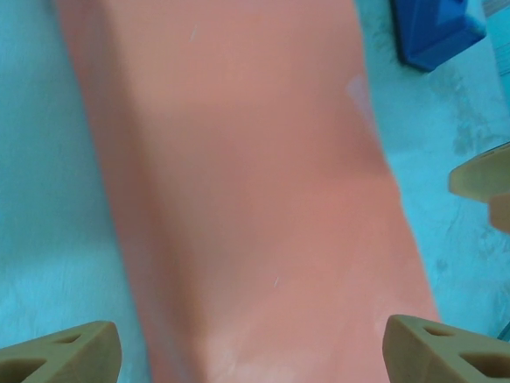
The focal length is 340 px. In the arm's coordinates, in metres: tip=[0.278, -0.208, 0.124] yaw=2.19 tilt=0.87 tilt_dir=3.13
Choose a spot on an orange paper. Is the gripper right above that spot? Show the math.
Orange paper: pixel (249, 193)
Spot straight below the gripper: (134, 311)
Offset right in the image ≈ 0.027 m
Offset up in the image ≈ 0.054 m
Image right, in the arm's axes = (cos(yaw), sin(yaw)) = (cos(2.19), sin(2.19)) = (-0.580, 0.814)
Image up, in the arm's axes = (-sin(yaw), cos(yaw)) = (-0.814, -0.580)
Move = offset right × image right + offset up × image up = 0.027 × (-0.580, 0.814) + 0.054 × (-0.814, -0.580) = (-0.060, -0.009) m
Goal = tip + move = (0.278, -0.208) + (-0.060, -0.009) = (0.218, -0.217) m
Distance to move = √((-0.060)² + (-0.009)²) = 0.061 m
Lined up (within 0.02 m)? 0.061 ≥ 0.02, so no
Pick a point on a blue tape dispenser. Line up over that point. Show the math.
Blue tape dispenser: pixel (433, 31)
Spot straight below the gripper: (134, 311)
Offset right in the image ≈ 0.268 m
Offset up in the image ≈ 0.264 m
Image right, in the arm's axes = (cos(yaw), sin(yaw)) = (cos(2.19), sin(2.19)) = (-0.580, 0.814)
Image up, in the arm's axes = (-sin(yaw), cos(yaw)) = (-0.814, -0.580)
Move = offset right × image right + offset up × image up = 0.268 × (-0.580, 0.814) + 0.264 × (-0.814, -0.580) = (-0.370, 0.065) m
Goal = tip + move = (0.278, -0.208) + (-0.370, 0.065) = (-0.092, -0.143) m
Distance to move = √((-0.370)² + 0.065²) = 0.376 m
Lined up to begin with (within 0.02 m)? 0.376 ≥ 0.02, so no
